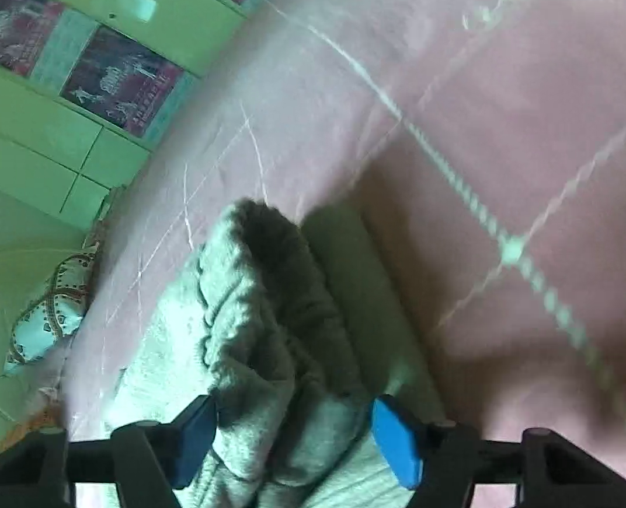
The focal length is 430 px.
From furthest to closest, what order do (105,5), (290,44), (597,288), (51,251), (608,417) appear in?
(51,251)
(105,5)
(290,44)
(597,288)
(608,417)

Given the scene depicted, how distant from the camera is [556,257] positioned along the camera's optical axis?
0.15m

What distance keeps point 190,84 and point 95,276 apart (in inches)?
42.94

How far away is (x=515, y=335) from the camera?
15.3 cm

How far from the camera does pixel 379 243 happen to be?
249mm

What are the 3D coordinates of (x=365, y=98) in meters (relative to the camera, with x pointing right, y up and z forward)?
(0.045, 0.134, 0.355)

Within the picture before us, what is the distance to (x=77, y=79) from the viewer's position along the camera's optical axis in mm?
1678

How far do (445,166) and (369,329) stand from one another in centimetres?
10.5

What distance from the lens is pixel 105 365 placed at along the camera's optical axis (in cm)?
67.1

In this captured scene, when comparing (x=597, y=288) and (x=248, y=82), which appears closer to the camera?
(x=597, y=288)

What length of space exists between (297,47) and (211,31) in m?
1.40

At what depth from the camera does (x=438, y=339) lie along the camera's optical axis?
0.18m

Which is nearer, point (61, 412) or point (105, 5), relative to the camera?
point (61, 412)

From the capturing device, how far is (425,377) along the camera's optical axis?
16.9 cm

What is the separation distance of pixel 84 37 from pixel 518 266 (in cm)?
203.9

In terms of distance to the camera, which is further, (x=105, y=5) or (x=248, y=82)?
(x=105, y=5)

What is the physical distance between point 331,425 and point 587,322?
100 mm

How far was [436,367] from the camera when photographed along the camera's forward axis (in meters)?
0.17

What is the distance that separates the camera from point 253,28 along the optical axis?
3.145 ft

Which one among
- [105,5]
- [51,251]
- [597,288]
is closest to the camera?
[597,288]

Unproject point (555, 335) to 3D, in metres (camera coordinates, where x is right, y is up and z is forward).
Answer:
(0.088, -0.027, 0.139)

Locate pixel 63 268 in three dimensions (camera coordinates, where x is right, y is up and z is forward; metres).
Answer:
(-0.764, -0.026, 1.183)

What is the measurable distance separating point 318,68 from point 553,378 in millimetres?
440
